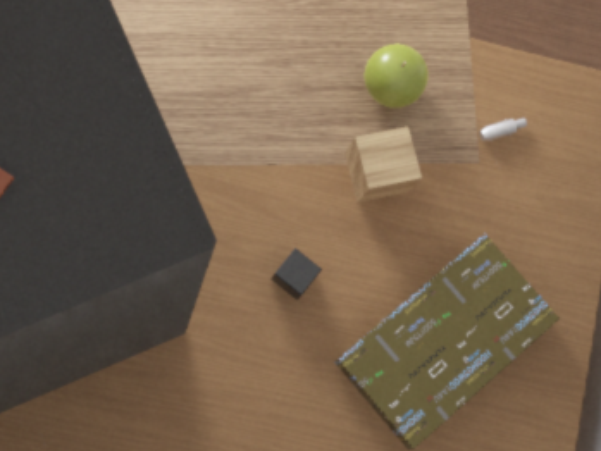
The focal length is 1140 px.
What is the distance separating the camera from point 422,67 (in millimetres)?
1135

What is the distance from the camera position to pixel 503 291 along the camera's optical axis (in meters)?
1.13

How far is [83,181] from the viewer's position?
66.6 cm

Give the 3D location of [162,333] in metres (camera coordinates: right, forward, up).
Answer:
(-0.122, 1.002, -0.095)

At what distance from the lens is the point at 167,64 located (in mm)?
1153

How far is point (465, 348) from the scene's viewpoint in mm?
1109

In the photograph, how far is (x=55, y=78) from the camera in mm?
677

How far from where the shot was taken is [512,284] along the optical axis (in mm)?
1129

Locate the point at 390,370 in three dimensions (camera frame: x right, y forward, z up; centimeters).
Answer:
(8.5, 109.5, -13.9)

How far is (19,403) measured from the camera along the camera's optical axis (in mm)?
1052

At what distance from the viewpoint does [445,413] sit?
1093 millimetres
